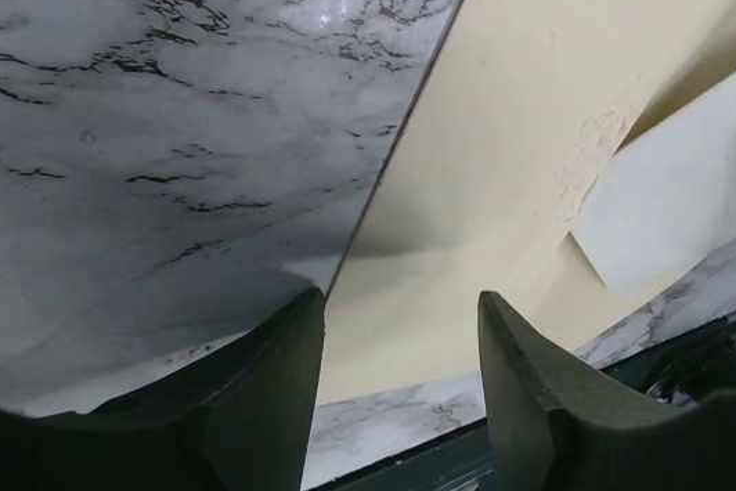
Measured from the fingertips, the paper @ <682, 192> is 0.116 meters away.
